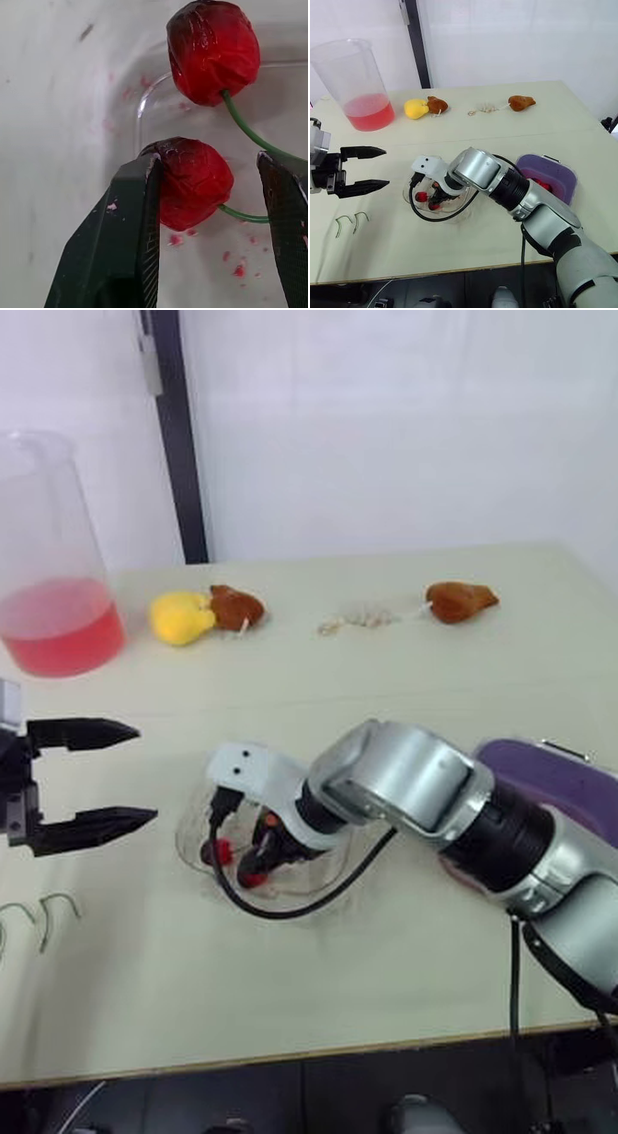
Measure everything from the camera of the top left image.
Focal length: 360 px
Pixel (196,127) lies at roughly 12.1 cm from the camera.
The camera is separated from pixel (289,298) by 8.0 cm.
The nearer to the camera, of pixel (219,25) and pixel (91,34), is pixel (219,25).
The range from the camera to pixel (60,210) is 13.1 cm.
